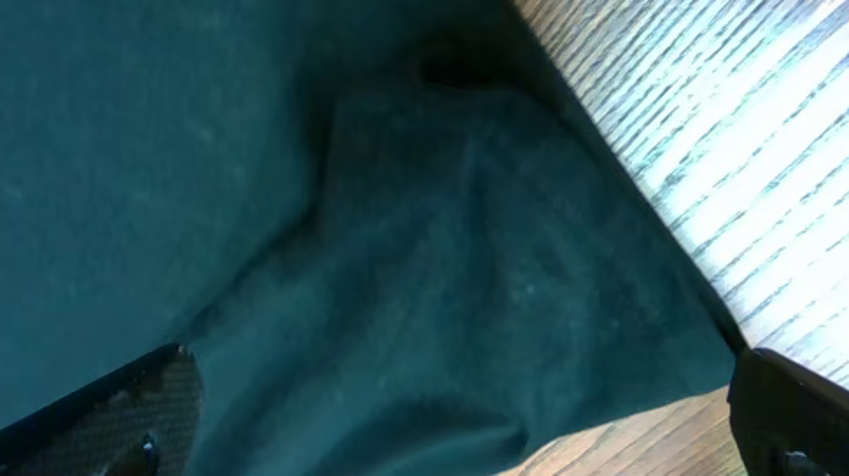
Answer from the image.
Relative to my fingers, the dark cloth at (172,4) is on my left.
In the gripper's forward direction, the gap from the tips to the dark cloth at (172,4) measures 7 centimeters.
